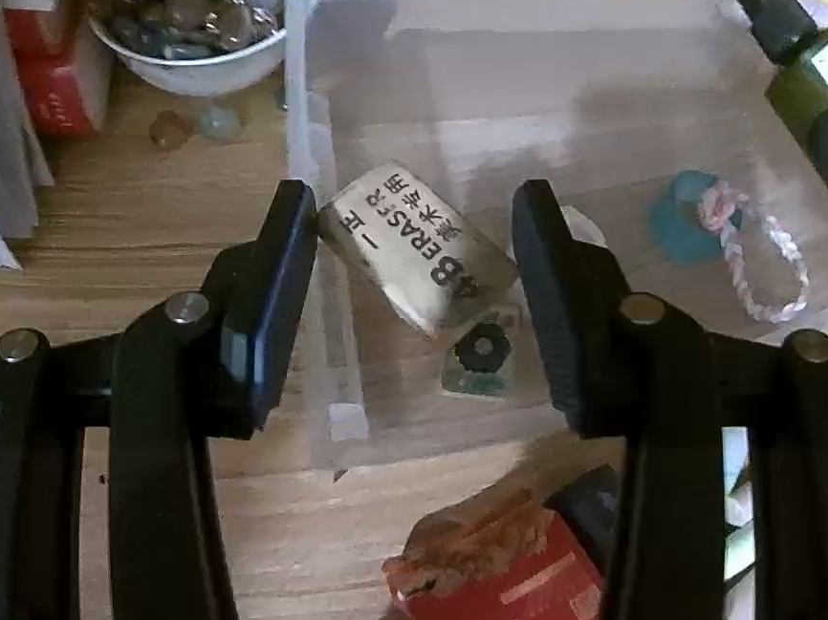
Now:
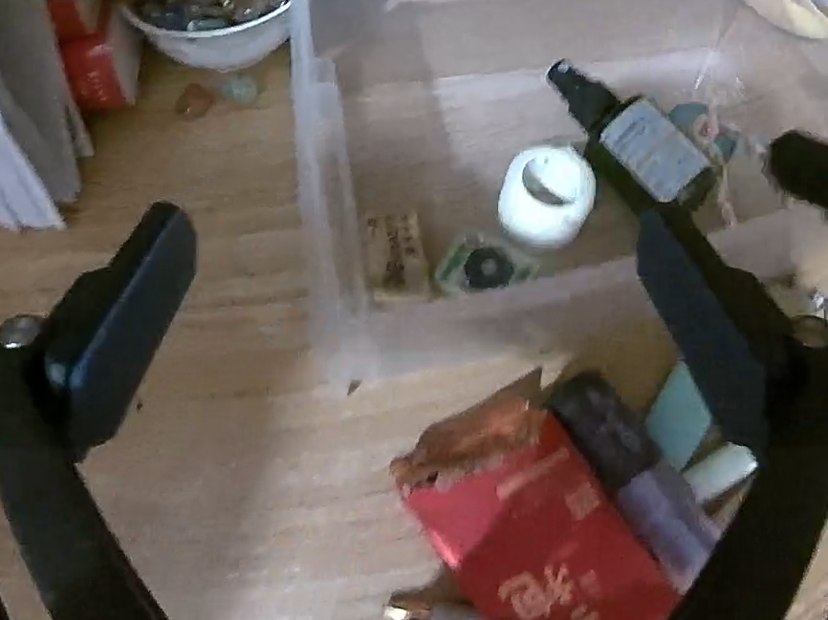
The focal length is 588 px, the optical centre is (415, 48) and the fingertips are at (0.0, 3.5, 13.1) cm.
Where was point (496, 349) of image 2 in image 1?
[500, 439]
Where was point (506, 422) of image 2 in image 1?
[509, 520]
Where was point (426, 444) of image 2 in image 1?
[421, 540]
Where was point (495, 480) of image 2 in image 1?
[499, 585]
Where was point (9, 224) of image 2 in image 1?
out of view
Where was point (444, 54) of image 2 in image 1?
[448, 94]
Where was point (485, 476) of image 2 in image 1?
[488, 581]
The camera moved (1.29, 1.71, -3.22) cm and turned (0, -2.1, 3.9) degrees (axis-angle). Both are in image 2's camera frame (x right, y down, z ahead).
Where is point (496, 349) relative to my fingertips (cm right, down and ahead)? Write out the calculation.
Same point in image 1: (500, 439)
Lens distortion: too large to triangulate
Depth ≈ 19.1 cm
Right of the camera ≈ 2.9 cm
Down from the camera ≈ 10.9 cm
From the fingertips = (right, down, depth) − fingertips = (2.9, 10.9, 19.1) − (0.0, 3.5, 13.1) = (2.9, 7.4, 6.0) cm
Would closing now pinch that exact spot? no
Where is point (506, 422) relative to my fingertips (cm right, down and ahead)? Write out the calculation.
Same point in image 1: (509, 520)
Lens distortion: too large to triangulate
Depth ≈ 16.5 cm
Right of the camera ≈ 3.0 cm
Down from the camera ≈ 12.5 cm
From the fingertips = (right, down, depth) − fingertips = (3.0, 12.5, 16.5) − (0.0, 3.5, 13.1) = (3.0, 9.0, 3.4) cm
Would closing now pinch that exact spot? no
